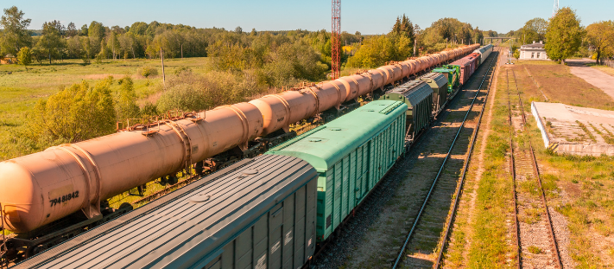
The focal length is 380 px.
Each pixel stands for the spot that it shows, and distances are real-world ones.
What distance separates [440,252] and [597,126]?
2816cm

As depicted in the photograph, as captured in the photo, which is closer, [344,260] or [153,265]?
[153,265]

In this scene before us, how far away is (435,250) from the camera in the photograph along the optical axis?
13585 millimetres

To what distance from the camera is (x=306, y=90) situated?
87.8 ft

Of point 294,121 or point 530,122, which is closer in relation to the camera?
point 294,121

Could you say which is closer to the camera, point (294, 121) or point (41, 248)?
point (41, 248)

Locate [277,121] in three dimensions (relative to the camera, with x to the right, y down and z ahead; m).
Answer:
(-1.68, -0.74, 21.81)

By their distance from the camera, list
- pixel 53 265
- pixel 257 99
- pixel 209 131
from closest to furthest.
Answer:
pixel 53 265 → pixel 209 131 → pixel 257 99

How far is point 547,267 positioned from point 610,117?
33160 millimetres

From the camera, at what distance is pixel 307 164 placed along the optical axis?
11004mm

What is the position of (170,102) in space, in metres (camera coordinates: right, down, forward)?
(-11.41, -2.67, 31.91)

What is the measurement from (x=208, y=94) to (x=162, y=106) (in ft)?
15.5

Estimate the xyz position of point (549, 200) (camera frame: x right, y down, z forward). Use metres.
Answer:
(11.50, 3.11, 18.02)

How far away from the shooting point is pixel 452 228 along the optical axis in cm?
1535

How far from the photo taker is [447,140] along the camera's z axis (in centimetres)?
2844

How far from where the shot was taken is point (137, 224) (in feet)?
23.9

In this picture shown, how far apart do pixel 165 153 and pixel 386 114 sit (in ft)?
34.6

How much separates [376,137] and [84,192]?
10.9 metres

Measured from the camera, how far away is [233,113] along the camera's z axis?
18677 millimetres

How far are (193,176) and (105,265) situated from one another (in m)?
13.3

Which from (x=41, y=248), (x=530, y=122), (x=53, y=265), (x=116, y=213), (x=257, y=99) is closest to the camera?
(x=53, y=265)

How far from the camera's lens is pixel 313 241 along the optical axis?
1153cm

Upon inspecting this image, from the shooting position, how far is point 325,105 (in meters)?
28.7
